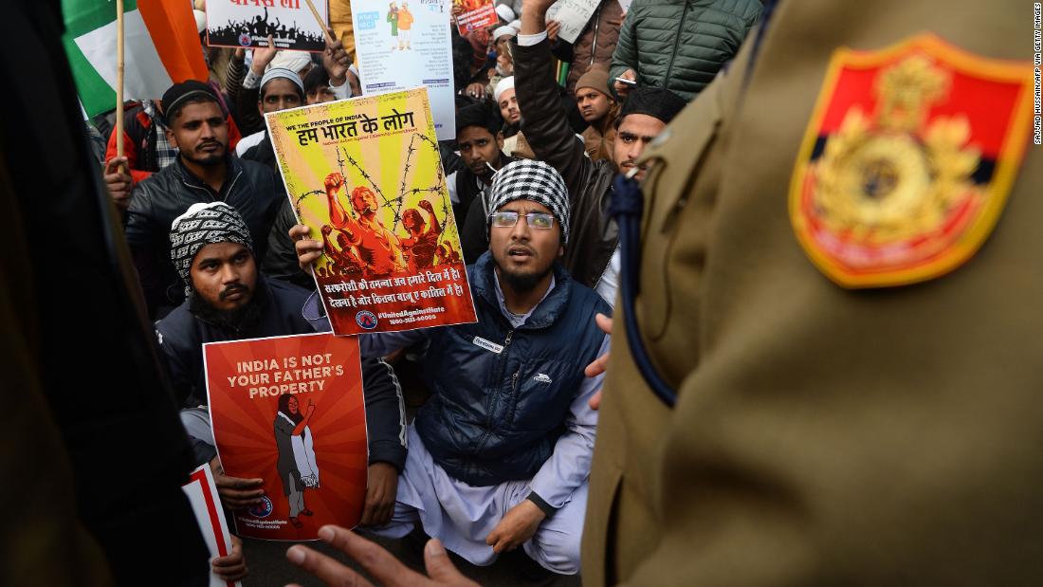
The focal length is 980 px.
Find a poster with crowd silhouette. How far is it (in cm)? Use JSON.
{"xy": [375, 210], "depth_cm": 178.8}
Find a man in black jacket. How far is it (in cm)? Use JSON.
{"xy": [260, 315], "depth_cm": 210.5}
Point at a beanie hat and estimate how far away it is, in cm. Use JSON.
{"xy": [532, 190], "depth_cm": 209.2}
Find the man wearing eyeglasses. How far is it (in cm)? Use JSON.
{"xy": [503, 391], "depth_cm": 199.6}
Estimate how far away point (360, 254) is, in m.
1.798
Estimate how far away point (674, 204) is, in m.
0.907
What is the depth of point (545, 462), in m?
2.045
